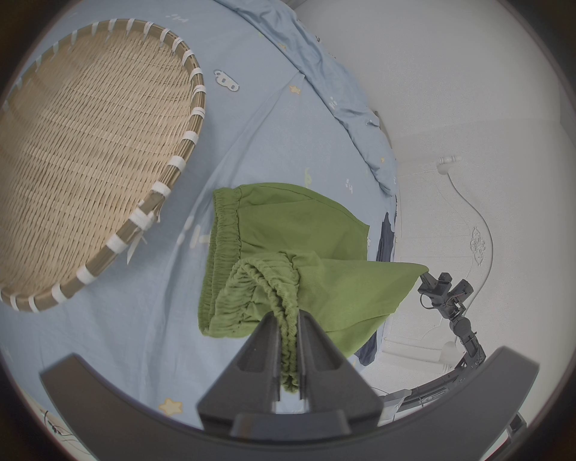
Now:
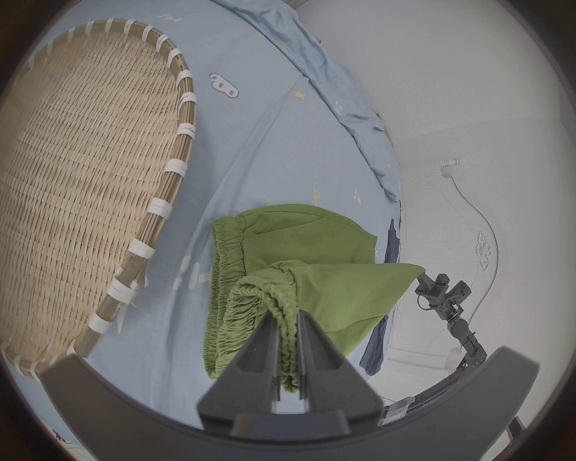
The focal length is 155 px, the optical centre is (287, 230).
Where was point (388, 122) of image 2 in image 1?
[386, 120]
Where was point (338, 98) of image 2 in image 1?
[332, 94]
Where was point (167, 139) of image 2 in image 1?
[180, 121]
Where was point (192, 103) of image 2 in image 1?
[203, 93]
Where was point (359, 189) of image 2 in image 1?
[352, 179]
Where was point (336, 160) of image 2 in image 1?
[328, 150]
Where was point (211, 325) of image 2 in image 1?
[207, 283]
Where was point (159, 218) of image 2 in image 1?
[176, 169]
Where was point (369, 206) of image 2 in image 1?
[362, 196]
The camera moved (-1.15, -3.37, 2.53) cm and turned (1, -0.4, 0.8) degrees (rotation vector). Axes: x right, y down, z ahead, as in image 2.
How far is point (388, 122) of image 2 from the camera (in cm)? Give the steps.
In image 1: (386, 120)
Lens distortion: too large to triangulate
Estimated depth ≈ 115.1 cm
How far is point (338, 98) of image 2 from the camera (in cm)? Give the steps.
In image 1: (332, 94)
Lens distortion: too large to triangulate
Estimated depth ≈ 37.2 cm
